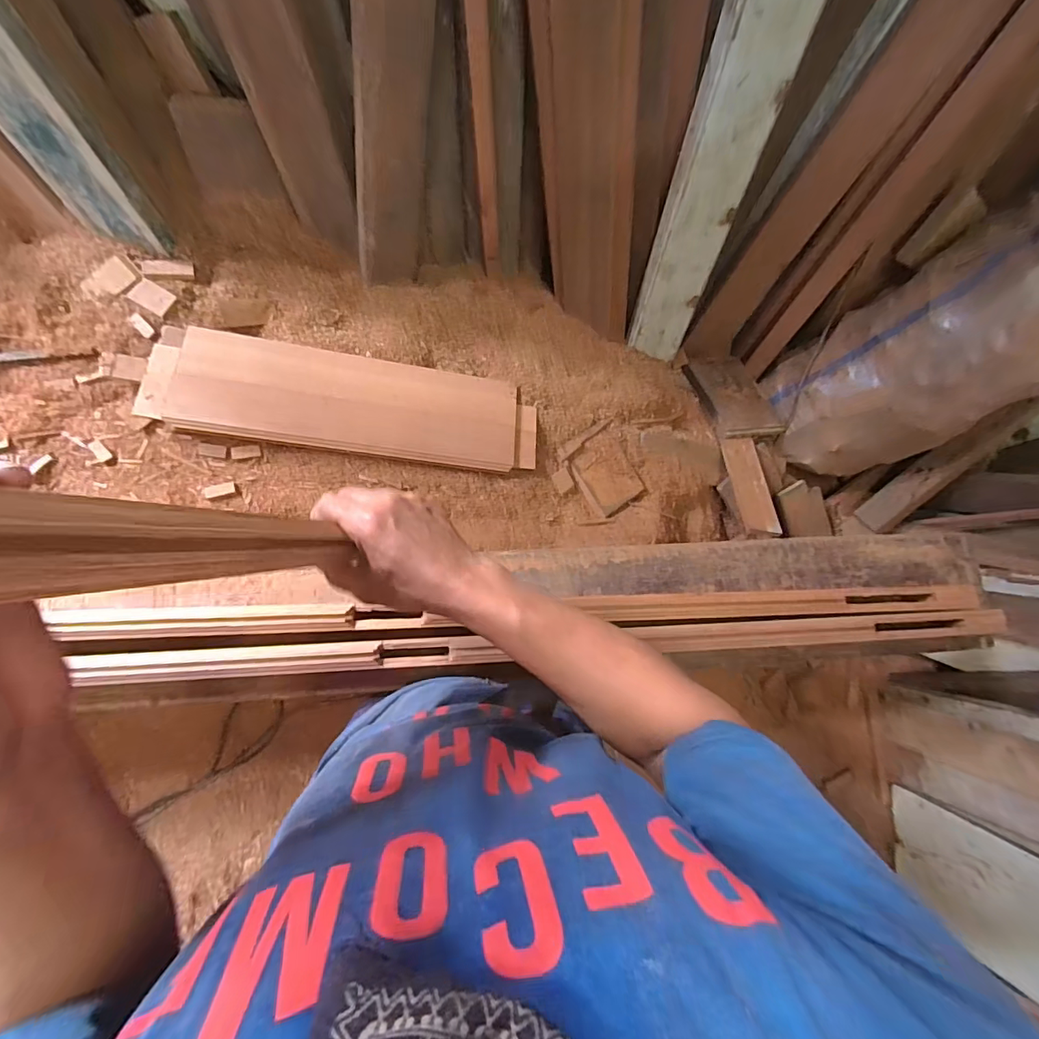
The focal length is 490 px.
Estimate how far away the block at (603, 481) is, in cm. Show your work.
Endpoints: (586, 445), (624, 509)
True size ≈ 16.3 cm
Size in pixels = √((624 - 586)² + (509 - 445)²) = 74 px
Distance = focal length × true size / size in pixels = 490 × 16.3 / 74 = 107.9 cm
